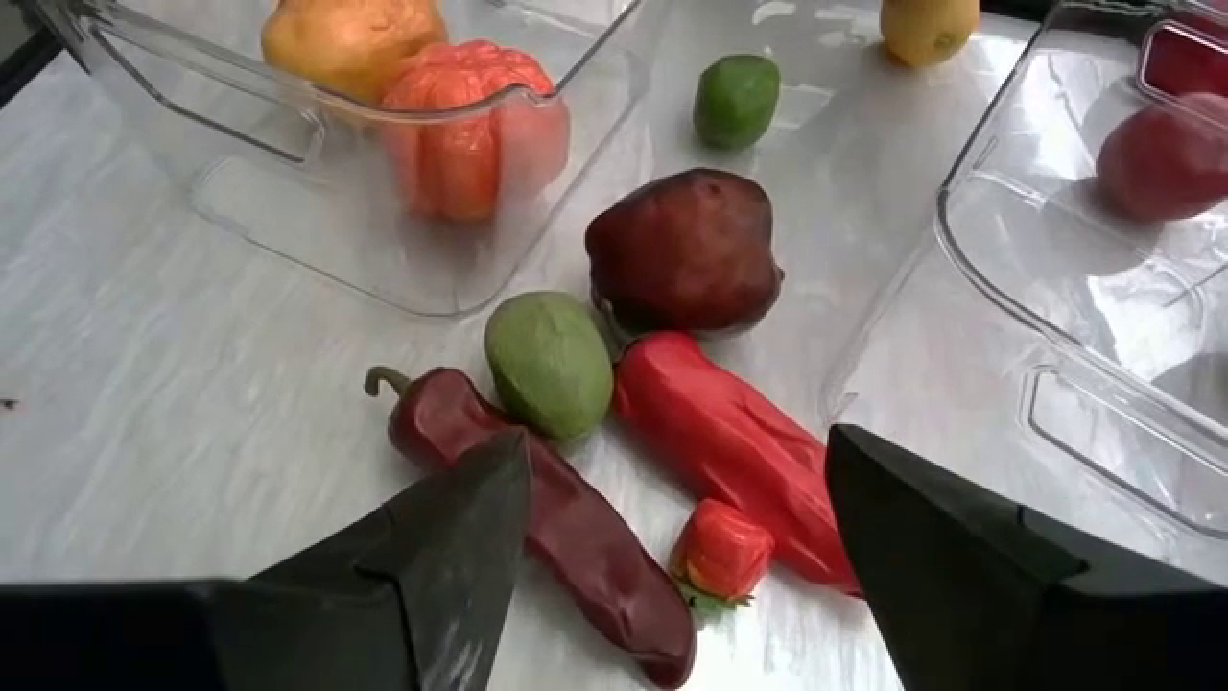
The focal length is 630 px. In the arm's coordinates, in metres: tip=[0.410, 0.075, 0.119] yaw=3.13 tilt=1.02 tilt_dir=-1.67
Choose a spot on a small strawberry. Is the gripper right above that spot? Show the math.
Small strawberry: pixel (724, 553)
Going straight down, the gripper lands at: (614, 598)
Offset right in the picture: about 0.035 m
Offset up in the picture: about 0.016 m
Picture right, in the arm's axes = (cos(yaw), sin(yaw)) = (cos(3.13), sin(3.13)) = (-1.000, 0.012)
Picture up, in the arm's axes = (-sin(yaw), cos(yaw)) = (-0.012, -1.000)
Move = offset right * picture right + offset up * picture up = 0.035 * (-1.000, 0.012) + 0.016 * (-0.012, -1.000) = (-0.035, -0.016) m
Goal = tip + move = (0.410, 0.075) + (-0.035, -0.016) = (0.375, 0.059) m
Distance to move = sqrt((-0.035)^2 + (-0.016)^2) = 0.038 m
Lined up (within 0.02 m)? 0.038 >= 0.02, so no
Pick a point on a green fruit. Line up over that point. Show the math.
Green fruit: pixel (547, 365)
Going straight down, the gripper lands at: (614, 598)
Offset right in the picture: about -0.026 m
Offset up in the picture: about 0.069 m
Picture right, in the arm's axes = (cos(yaw), sin(yaw)) = (cos(3.13), sin(3.13)) = (-1.000, 0.012)
Picture up, in the arm's axes = (-sin(yaw), cos(yaw)) = (-0.012, -1.000)
Move = offset right * picture right + offset up * picture up = -0.026 * (-1.000, 0.012) + 0.069 * (-0.012, -1.000) = (0.025, -0.069) m
Goal = tip + move = (0.410, 0.075) + (0.025, -0.069) = (0.435, 0.006) m
Distance to move = sqrt(0.025^2 + (-0.069)^2) = 0.073 m
Already lined up (within 0.02 m)? 0.073 >= 0.02, so no
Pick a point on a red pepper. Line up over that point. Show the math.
Red pepper: pixel (730, 452)
Going straight down, the gripper lands at: (614, 598)
Offset right in the picture: about 0.038 m
Offset up in the picture: about 0.050 m
Picture right, in the arm's axes = (cos(yaw), sin(yaw)) = (cos(3.13), sin(3.13)) = (-1.000, 0.012)
Picture up, in the arm's axes = (-sin(yaw), cos(yaw)) = (-0.012, -1.000)
Move = offset right * picture right + offset up * picture up = 0.038 * (-1.000, 0.012) + 0.050 * (-0.012, -1.000) = (-0.039, -0.050) m
Goal = tip + move = (0.410, 0.075) + (-0.039, -0.050) = (0.371, 0.025) m
Distance to move = sqrt((-0.039)^2 + (-0.050)^2) = 0.063 m
Already lined up (within 0.02 m)? 0.063 >= 0.02, so no
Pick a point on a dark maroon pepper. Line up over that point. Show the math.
Dark maroon pepper: pixel (547, 523)
Going straight down, the gripper lands at: (614, 598)
Offset right in the picture: about -0.021 m
Offset up in the picture: about 0.019 m
Picture right, in the arm's axes = (cos(yaw), sin(yaw)) = (cos(3.13), sin(3.13)) = (-1.000, 0.012)
Picture up, in the arm's axes = (-sin(yaw), cos(yaw)) = (-0.012, -1.000)
Move = offset right * picture right + offset up * picture up = -0.021 * (-1.000, 0.012) + 0.019 * (-0.012, -1.000) = (0.021, -0.019) m
Goal = tip + move = (0.410, 0.075) + (0.021, -0.019) = (0.431, 0.056) m
Distance to move = sqrt(0.021^2 + (-0.019)^2) = 0.028 m
Already lined up (within 0.02 m)? 0.028 >= 0.02, so no
